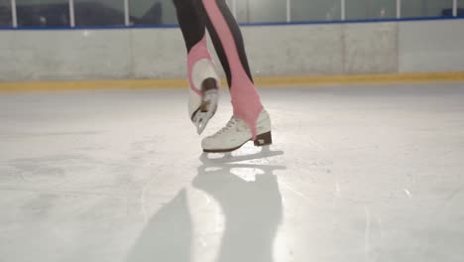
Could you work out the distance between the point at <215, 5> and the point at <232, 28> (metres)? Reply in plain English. Somewhere around 0.10 metres.
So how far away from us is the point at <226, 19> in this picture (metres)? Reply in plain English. 2.97 metres, roughly.
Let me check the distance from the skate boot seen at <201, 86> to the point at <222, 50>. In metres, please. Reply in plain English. Best guess: 0.15 metres.
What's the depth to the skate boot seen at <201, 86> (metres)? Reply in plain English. It's roughly 3.00 metres from the lens.
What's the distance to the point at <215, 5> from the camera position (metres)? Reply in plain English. Close to 2.95 metres.
